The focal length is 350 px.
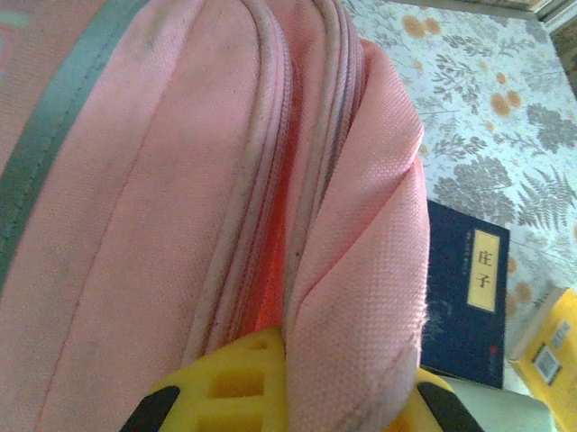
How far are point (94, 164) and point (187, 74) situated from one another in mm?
39

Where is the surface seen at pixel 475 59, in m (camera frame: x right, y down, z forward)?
(0.289, -0.247, 0.547)

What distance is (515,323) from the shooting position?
43.6cm

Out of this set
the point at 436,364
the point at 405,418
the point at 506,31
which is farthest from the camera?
the point at 506,31

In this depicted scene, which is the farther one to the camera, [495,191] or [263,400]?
[495,191]

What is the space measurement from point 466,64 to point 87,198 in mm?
591

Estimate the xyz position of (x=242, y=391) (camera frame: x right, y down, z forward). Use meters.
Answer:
(-0.010, 0.035, 0.070)

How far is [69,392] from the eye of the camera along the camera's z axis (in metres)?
0.087

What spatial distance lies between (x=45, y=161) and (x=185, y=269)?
0.053m

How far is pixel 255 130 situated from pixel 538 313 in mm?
507

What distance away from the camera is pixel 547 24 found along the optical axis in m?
0.685

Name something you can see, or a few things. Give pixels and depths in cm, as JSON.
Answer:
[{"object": "student bag", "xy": [162, 180], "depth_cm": 10.2}]

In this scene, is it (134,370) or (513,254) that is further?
(513,254)

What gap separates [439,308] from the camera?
1.240 ft

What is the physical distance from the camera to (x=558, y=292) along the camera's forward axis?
465 mm

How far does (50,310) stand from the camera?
9.2 cm

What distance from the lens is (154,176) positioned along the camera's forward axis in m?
0.103

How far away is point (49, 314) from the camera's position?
0.091 metres
